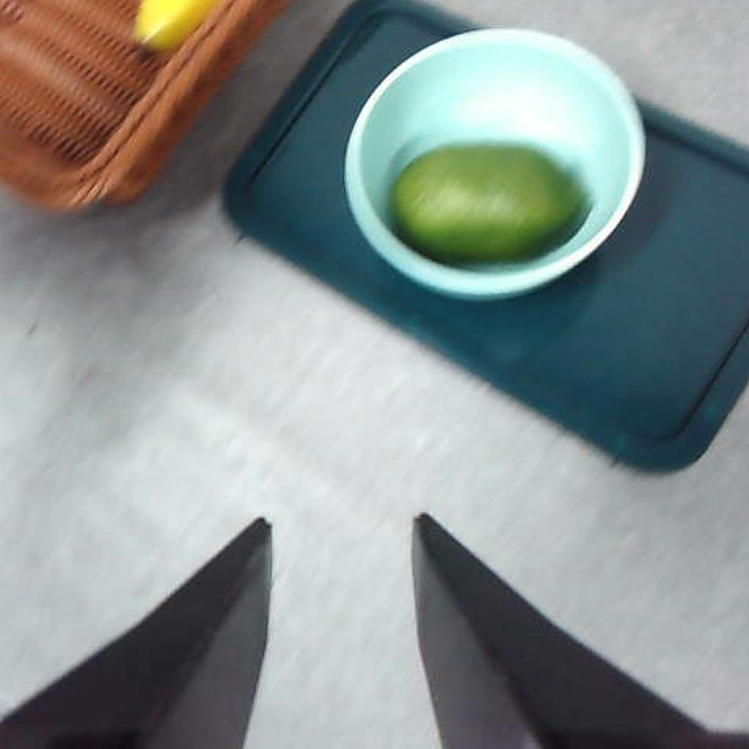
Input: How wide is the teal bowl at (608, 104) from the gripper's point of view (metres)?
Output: Roughly 0.123m.
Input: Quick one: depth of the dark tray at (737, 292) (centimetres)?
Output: 32.4cm, roughly.
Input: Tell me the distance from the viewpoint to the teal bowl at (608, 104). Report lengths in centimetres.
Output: Depth: 30.0cm.
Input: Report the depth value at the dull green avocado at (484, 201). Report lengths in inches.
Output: The depth is 11.9in.
